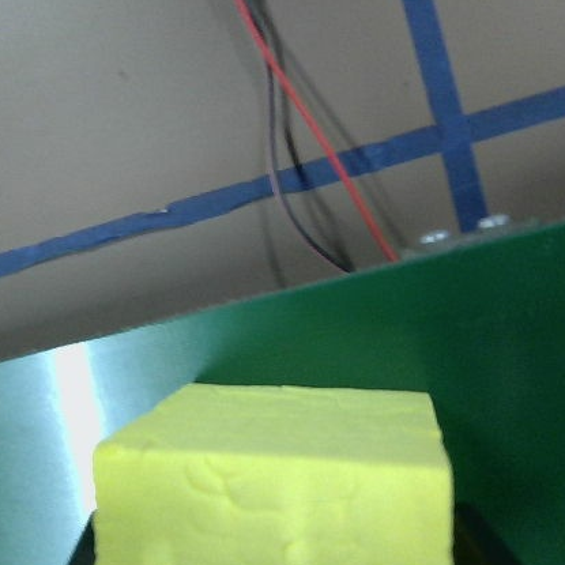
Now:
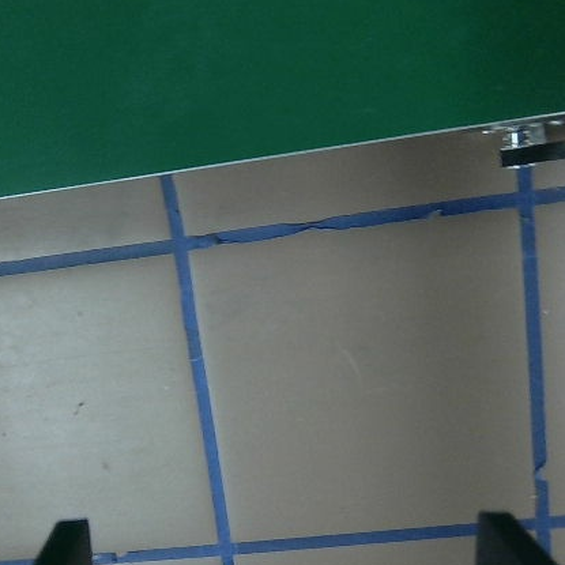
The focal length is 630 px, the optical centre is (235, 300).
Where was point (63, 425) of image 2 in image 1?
out of view
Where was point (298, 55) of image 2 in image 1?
out of view
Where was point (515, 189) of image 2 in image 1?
out of view
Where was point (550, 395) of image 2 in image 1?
out of view
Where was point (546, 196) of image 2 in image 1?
out of view
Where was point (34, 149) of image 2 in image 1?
out of view
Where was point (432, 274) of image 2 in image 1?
out of view
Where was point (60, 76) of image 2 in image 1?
out of view
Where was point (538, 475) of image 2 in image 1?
out of view
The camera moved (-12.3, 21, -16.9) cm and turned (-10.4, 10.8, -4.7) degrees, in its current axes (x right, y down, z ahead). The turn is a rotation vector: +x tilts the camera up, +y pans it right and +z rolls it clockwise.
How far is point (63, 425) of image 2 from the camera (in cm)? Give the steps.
Same point in image 1: out of view, so can't triangulate
Estimated depth ~ 48.6 cm
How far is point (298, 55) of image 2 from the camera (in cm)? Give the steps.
Same point in image 1: out of view, so can't triangulate
Estimated depth ~ 35.0 cm
